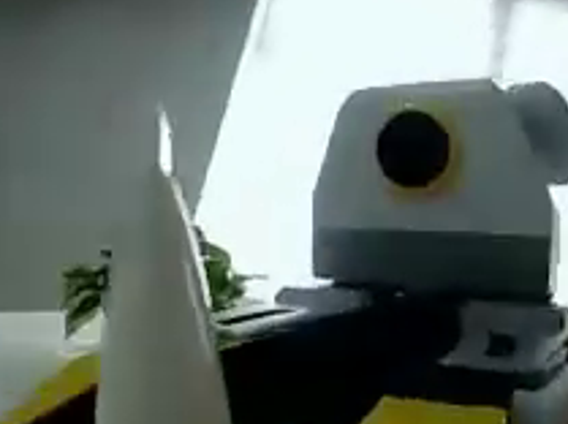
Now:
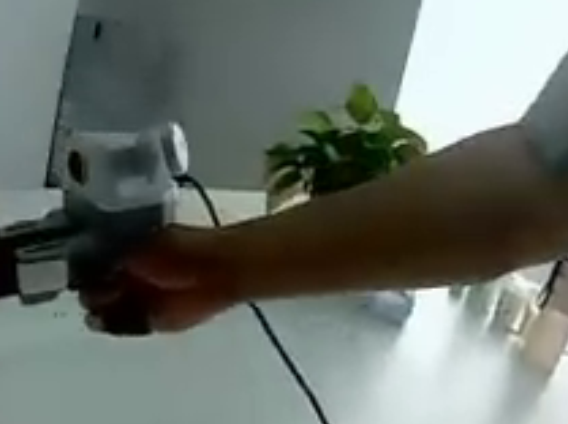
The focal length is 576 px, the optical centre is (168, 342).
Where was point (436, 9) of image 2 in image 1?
[241, 114]
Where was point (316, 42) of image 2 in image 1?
[120, 151]
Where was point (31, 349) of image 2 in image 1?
out of view
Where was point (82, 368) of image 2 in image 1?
out of view
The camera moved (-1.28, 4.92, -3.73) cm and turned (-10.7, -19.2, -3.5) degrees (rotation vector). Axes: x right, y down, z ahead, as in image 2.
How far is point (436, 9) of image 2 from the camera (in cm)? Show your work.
Match in image 1: (241, 114)
Lens distortion: too large to triangulate
Depth by eye ~ 204.8 cm
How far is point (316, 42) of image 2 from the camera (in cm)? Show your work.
Match in image 1: (120, 151)
Lens distortion: too large to triangulate
Depth by eye ~ 243.9 cm
